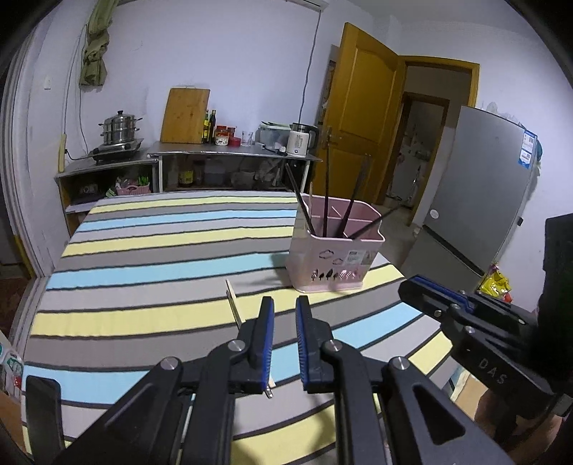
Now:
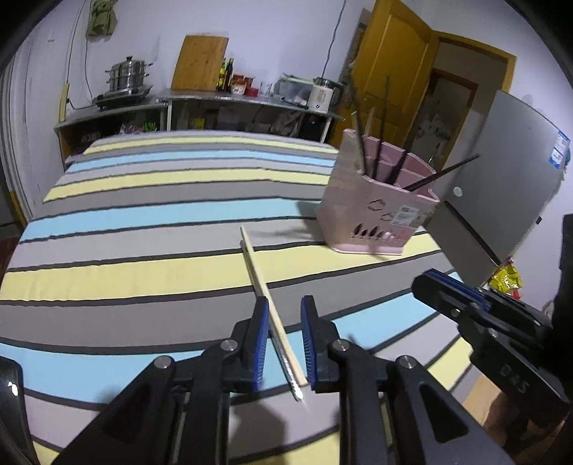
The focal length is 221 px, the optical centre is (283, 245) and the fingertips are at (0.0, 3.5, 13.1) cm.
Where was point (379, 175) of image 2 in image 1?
[328, 229]
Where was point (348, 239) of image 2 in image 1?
[309, 282]
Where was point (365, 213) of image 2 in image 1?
[318, 261]
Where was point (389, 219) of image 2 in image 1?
[340, 262]
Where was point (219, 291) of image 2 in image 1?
[213, 327]
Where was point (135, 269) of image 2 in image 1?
[151, 313]
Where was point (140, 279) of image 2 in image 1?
[155, 320]
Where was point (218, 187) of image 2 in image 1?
[207, 247]
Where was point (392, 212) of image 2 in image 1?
[341, 257]
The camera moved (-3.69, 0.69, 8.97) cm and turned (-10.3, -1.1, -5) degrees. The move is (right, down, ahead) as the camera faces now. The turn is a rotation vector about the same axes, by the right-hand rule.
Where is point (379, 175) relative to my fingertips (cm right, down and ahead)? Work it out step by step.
Same point in image 1: (328, 229)
Lens distortion: too large to triangulate
Depth ≈ 26.3 cm
Right of the camera ≈ 12.7 cm
Down from the camera ≈ -9.3 cm
From the fingertips = (right, down, depth) − fingertips = (12.7, -9.3, 26.3) − (0.0, 3.5, 13.1) = (12.7, -12.8, 13.2) cm
Would closing now pinch that exact spot? no
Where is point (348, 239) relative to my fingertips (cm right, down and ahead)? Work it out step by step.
Same point in image 1: (309, 282)
Lens distortion: small
Without the rotation = (309, 282) rotated by (10.3, 1.1, 5) degrees = (311, 244)
Disparity in x = 311 − 348 = -37 px
Pixels from centre = 311 − 283 = 28 px
Depth = (focal length × move right − pixels from centre × move ahead) ÷ disparity = (221 × (-3.69) − 28 × 8.97) ÷ (-37) = (-815.49 − 251.16) ÷ (-37) = -1066.65 ÷ (-37) = 28.8 cm
Right of the camera ≈ 8.8 cm
Down from the camera ≈ -0.8 cm
From the fingertips = (right, down, depth) − fingertips = (8.8, -0.8, 28.8) − (0.0, 3.5, 13.1) = (8.8, -4.3, 15.7) cm
Would closing now pinch that exact spot? no
